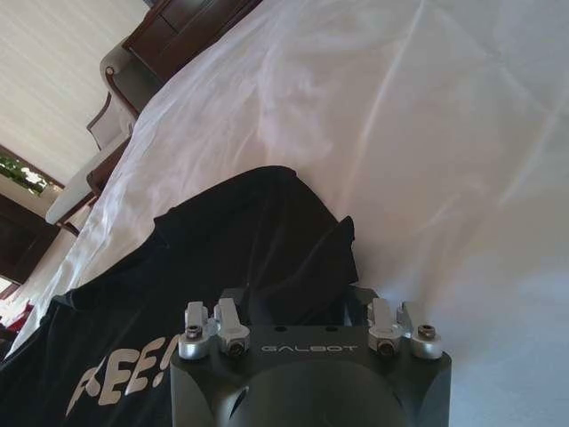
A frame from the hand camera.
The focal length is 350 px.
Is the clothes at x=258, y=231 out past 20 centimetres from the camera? Yes.
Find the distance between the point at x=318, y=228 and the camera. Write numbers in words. Twenty-nine centimetres.
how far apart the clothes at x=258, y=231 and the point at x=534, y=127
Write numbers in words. Twenty-three centimetres.
